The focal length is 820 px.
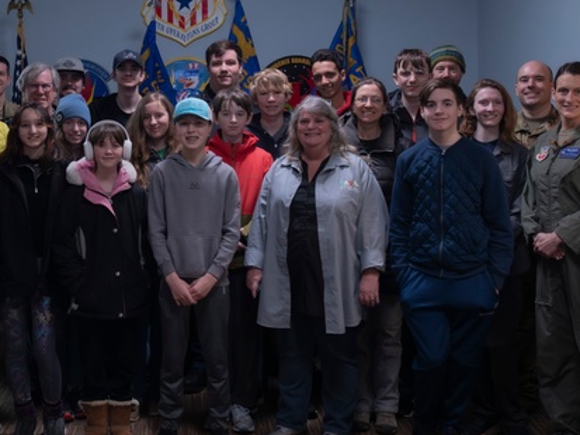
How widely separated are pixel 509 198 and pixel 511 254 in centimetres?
29

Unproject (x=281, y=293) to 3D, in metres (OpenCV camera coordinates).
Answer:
(-0.05, 0.31, 3.51)

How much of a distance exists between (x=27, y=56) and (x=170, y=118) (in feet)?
9.92

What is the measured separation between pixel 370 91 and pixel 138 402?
1.77 metres

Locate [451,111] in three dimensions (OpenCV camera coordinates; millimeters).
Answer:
(619, -425, 3342)

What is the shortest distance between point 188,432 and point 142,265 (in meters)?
0.82

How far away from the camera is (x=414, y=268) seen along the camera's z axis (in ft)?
11.4

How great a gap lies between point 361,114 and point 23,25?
3.42 m

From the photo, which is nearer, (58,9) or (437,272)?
(437,272)

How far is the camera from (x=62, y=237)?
334 centimetres

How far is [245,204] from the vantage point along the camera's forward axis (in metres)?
3.74

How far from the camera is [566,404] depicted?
3.70 meters

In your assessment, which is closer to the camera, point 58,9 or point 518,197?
point 518,197

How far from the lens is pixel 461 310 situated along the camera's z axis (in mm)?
3423

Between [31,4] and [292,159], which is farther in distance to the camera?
[31,4]

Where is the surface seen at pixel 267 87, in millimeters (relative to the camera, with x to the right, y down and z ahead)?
(-111, -621, 3900)

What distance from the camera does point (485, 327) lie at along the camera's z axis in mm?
3457

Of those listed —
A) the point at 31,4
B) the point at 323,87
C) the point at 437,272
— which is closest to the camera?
the point at 437,272

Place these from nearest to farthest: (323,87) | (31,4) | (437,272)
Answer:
(437,272), (323,87), (31,4)

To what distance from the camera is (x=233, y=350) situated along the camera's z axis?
150 inches

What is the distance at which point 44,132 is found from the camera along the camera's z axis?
334cm

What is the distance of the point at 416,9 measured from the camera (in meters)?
6.48

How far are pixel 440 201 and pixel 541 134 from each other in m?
0.79
